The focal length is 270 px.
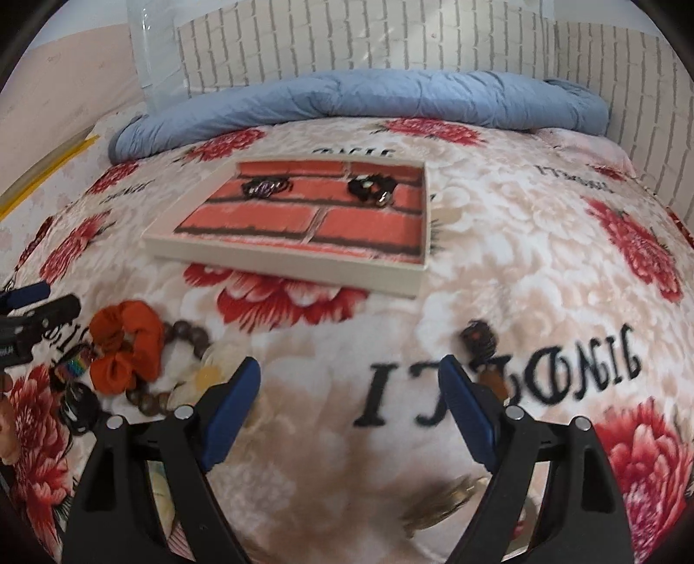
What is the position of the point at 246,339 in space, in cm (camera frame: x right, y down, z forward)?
(-8.1, 4.4, 20.1)

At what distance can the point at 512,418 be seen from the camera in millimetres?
64

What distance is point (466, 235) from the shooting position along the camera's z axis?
0.277 meters

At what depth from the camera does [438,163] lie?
16.16 inches

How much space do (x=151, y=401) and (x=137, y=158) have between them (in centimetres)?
114.7

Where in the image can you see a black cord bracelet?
(265, 188)

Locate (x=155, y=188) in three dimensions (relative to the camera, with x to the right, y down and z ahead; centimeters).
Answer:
(-44.6, -22.2, 47.0)

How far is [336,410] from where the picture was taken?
159mm

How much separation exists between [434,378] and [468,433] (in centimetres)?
9.6

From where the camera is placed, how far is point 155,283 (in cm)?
25.2

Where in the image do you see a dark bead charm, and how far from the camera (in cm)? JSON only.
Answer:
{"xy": [479, 341], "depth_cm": 17.2}

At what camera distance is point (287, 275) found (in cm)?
23.8

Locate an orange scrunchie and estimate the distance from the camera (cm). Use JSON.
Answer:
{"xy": [126, 347], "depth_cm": 16.6}

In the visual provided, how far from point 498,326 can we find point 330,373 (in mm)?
140

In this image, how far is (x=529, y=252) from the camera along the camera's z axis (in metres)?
0.246

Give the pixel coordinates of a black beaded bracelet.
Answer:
(371, 189)

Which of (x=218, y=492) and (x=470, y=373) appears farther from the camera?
(x=470, y=373)

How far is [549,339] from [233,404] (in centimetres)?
22.8

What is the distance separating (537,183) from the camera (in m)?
0.371

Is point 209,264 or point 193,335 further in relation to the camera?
point 209,264

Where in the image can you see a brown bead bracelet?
(187, 334)

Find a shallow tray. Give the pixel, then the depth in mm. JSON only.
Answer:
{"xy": [282, 260], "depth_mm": 225}

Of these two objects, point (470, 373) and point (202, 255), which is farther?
point (202, 255)
